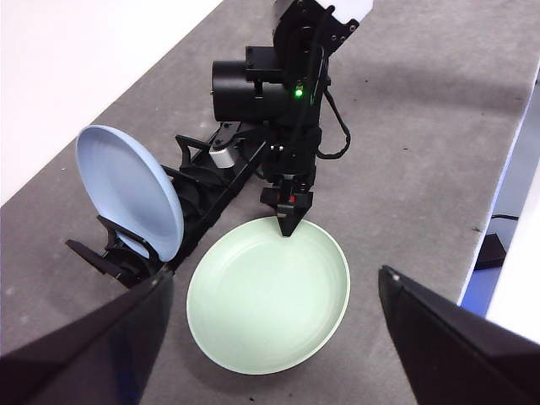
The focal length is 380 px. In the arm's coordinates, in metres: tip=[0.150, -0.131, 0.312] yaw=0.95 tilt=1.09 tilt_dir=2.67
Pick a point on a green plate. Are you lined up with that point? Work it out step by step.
Green plate: at (267, 307)
Going straight down, the gripper lands: below the picture
Error right in the picture: about -0.098 m
Error up in the picture: about 0.142 m
Picture right, in the arm's axes = (cos(yaw), sin(yaw)) = (cos(0.95), sin(0.95)) = (0.582, 0.813)
Picture up, in the arm's axes = (-sin(yaw), cos(yaw)) = (-0.813, 0.582)
Move = error right * picture right + error up * picture up = -0.098 * (0.582, 0.813) + 0.142 * (-0.813, 0.582) = (-0.172, 0.003) m
Target = tip + move = (0.150, -0.131) + (-0.172, 0.003) = (-0.022, -0.128) m
Distance to move = sqrt((-0.172)^2 + 0.003^2) = 0.172 m
Lined up (within 0.02 m)? 0.172 >= 0.02, so no
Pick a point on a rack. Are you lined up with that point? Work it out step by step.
Rack: at (203, 198)
Going straight down, the gripper lands: below the picture
Error right in the picture: about -0.184 m
Error up in the picture: about 0.304 m
Picture right, in the arm's axes = (cos(yaw), sin(yaw)) = (cos(0.95), sin(0.95)) = (0.582, 0.813)
Picture up, in the arm's axes = (-sin(yaw), cos(yaw)) = (-0.813, 0.582)
Move = error right * picture right + error up * picture up = -0.184 * (0.582, 0.813) + 0.304 * (-0.813, 0.582) = (-0.354, 0.027) m
Target = tip + move = (0.150, -0.131) + (-0.354, 0.027) = (-0.204, -0.104) m
Distance to move = sqrt((-0.354)^2 + 0.027^2) = 0.355 m
Lined up (within 0.02 m)? 0.355 >= 0.02, so no
